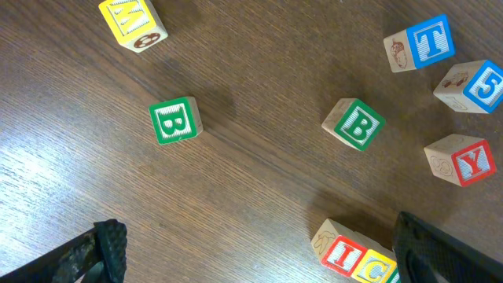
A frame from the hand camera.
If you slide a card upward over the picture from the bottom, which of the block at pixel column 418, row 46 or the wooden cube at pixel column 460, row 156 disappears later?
the block
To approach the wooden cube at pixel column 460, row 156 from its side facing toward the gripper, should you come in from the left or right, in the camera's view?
left
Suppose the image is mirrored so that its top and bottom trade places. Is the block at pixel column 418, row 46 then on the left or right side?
right
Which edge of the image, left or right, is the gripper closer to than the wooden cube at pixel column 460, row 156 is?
left
